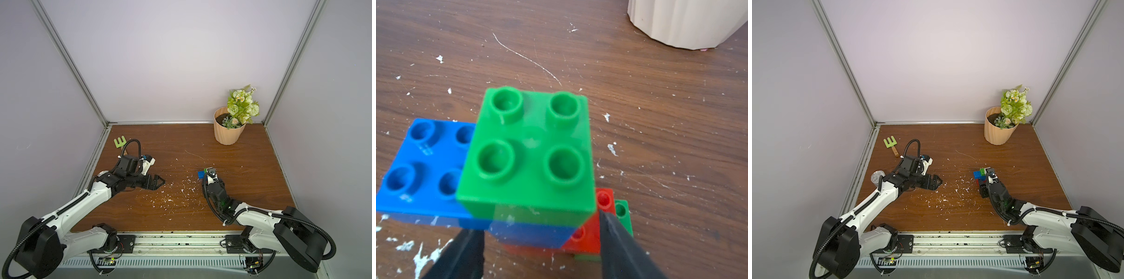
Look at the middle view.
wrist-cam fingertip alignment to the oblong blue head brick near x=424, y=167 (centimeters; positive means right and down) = -3.9, -4.1
